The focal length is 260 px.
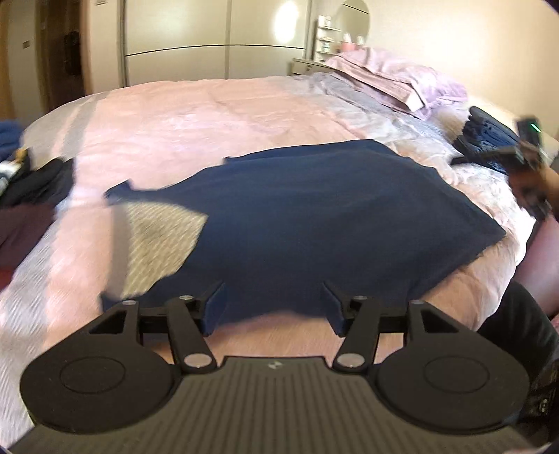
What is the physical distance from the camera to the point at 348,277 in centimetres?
26.0

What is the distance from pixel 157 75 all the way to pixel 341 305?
2002 mm

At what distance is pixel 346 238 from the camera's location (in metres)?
0.301

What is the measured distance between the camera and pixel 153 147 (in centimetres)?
49.4

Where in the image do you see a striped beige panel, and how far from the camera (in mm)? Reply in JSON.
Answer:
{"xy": [157, 241], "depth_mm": 280}

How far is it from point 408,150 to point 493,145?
381 millimetres

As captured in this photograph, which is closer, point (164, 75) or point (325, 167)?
point (325, 167)

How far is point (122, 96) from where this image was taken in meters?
0.805

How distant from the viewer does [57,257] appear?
0.236 meters

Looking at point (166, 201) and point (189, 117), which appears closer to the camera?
point (166, 201)

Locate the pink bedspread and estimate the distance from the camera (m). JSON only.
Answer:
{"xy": [209, 115], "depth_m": 0.683}

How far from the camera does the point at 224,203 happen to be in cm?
34.7

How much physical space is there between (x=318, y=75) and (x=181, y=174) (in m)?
1.163

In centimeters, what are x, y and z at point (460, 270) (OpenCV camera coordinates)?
(25.6, 6.8, 29.3)

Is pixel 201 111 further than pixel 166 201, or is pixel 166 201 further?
pixel 201 111

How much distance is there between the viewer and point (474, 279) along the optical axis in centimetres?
28.5

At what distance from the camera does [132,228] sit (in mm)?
288

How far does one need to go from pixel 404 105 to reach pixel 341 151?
675 millimetres

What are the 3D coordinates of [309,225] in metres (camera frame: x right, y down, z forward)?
(0.039, 0.004, 0.316)

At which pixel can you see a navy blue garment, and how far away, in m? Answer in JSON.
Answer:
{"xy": [314, 223], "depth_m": 0.319}
